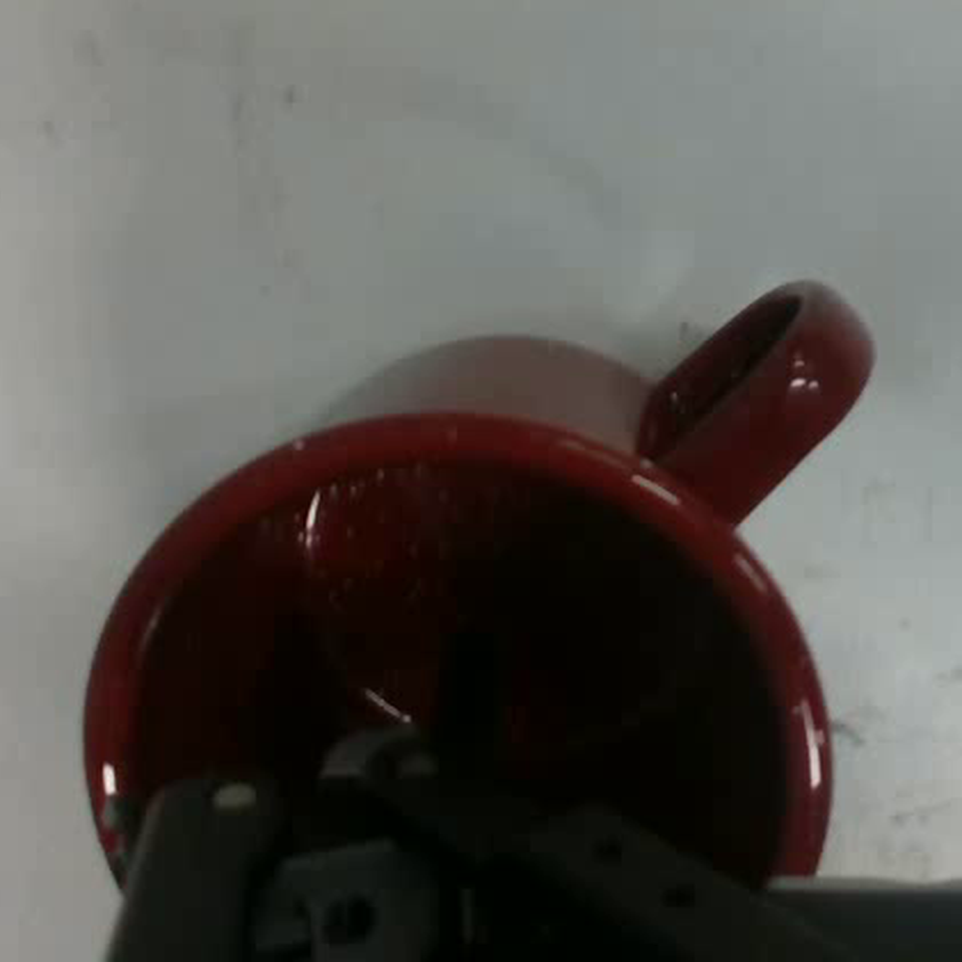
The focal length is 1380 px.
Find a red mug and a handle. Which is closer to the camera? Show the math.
Red mug: at (544, 517), depth: about 26.3 cm
Handle: at (762, 391), depth: about 19.3 cm
Compare the depths: 19.3 < 26.3
Closer: handle
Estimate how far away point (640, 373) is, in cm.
25.6
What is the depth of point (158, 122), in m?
0.25
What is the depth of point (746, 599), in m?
0.18
